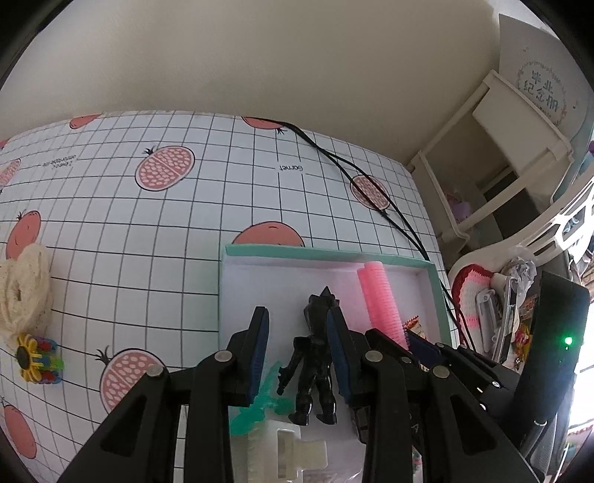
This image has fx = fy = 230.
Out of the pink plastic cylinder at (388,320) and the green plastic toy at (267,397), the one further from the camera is the pink plastic cylinder.
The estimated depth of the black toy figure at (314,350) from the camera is 16 centimetres.
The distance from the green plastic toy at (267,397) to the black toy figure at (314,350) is 5 centimetres.
